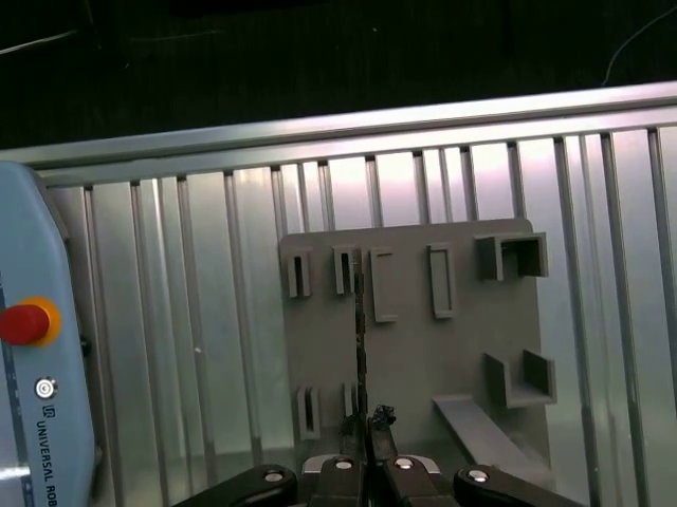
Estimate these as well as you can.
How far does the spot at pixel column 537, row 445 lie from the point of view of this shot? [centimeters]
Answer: Roughly 34.1 cm
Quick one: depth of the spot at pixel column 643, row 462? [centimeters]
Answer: Roughly 34.8 cm
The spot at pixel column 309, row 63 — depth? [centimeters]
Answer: Roughly 114.0 cm
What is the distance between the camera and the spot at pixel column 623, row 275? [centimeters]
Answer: Roughly 34.8 cm
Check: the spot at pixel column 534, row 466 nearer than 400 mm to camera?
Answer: Yes
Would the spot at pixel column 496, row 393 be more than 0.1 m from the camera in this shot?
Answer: Yes
